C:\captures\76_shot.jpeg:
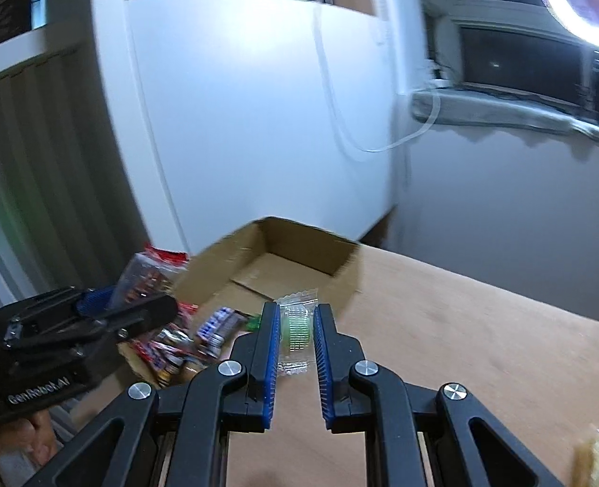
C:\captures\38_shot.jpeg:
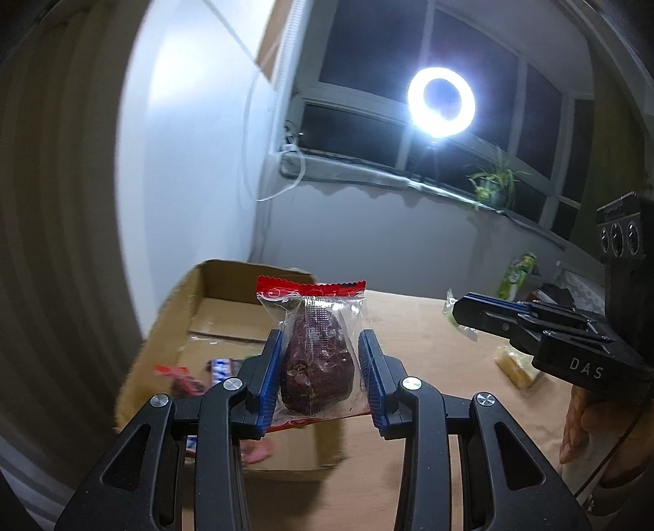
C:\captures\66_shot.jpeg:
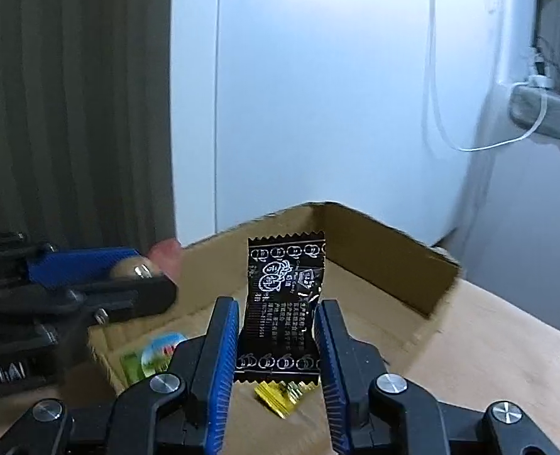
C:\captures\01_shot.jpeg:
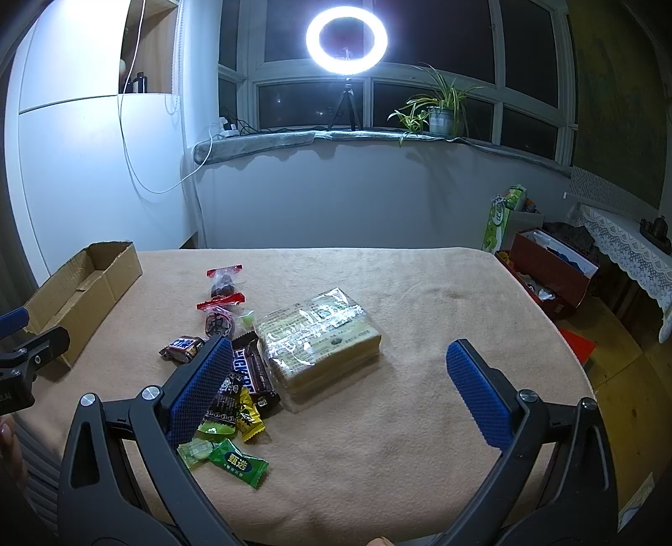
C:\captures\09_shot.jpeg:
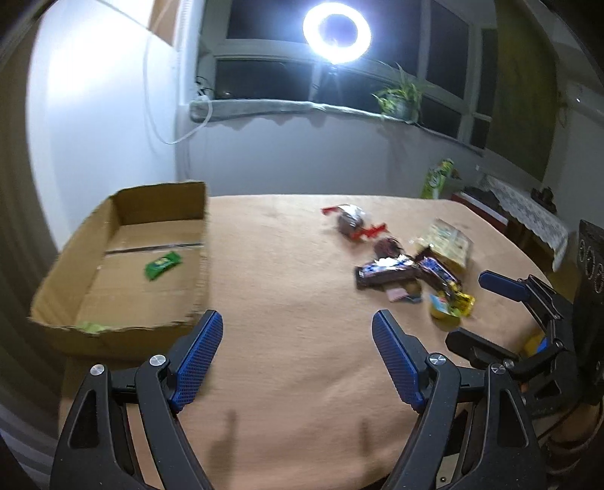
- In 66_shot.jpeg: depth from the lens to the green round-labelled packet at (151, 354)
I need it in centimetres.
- 24.0cm
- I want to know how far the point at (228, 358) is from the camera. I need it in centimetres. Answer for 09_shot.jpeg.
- 16.7cm
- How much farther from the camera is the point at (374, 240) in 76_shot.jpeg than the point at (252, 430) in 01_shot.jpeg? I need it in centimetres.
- 70.9cm
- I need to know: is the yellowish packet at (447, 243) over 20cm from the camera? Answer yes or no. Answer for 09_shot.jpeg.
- yes
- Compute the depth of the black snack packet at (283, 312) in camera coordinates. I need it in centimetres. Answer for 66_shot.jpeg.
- 11.7cm
